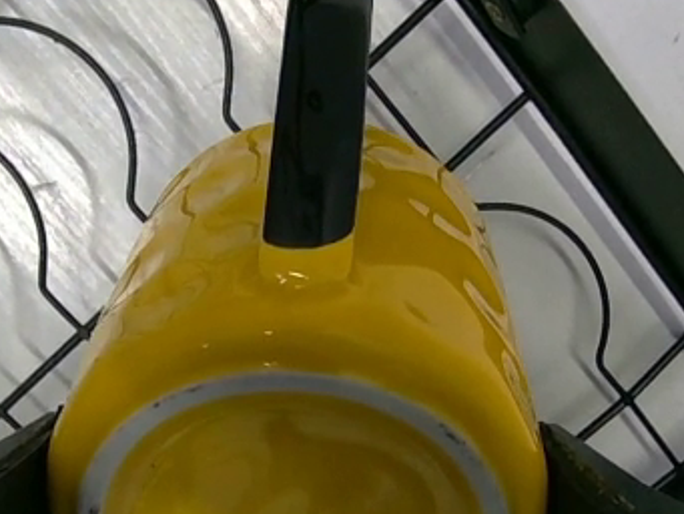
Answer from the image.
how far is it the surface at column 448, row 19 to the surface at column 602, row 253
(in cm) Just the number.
8.8
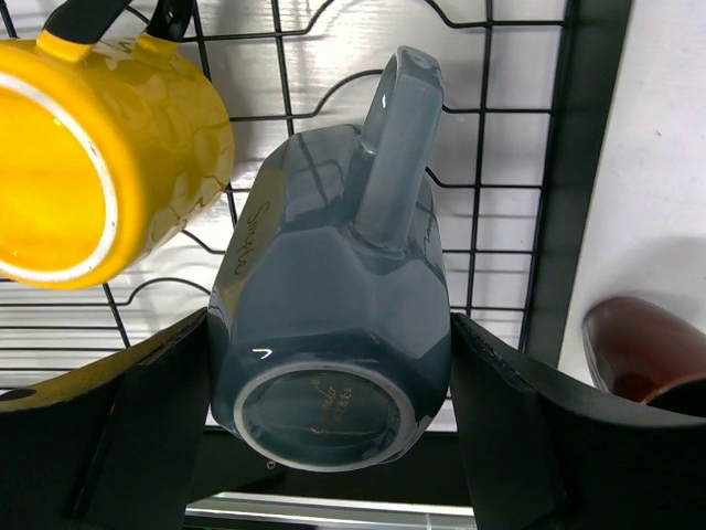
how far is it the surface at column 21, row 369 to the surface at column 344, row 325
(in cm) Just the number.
33.4
